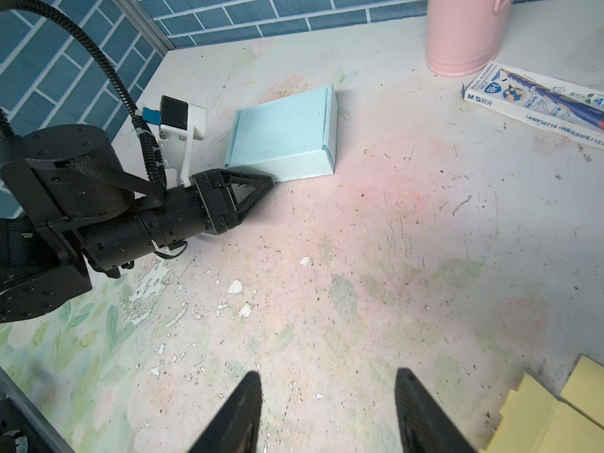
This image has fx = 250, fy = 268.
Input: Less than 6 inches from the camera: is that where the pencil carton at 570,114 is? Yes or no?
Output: No.
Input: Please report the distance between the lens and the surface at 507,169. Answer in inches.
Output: 10.3
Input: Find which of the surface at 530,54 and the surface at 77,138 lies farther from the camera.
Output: surface at 530,54
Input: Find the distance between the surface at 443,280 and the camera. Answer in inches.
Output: 9.7
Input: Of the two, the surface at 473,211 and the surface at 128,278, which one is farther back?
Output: surface at 128,278
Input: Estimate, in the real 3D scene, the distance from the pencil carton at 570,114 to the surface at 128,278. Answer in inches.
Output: 24.2
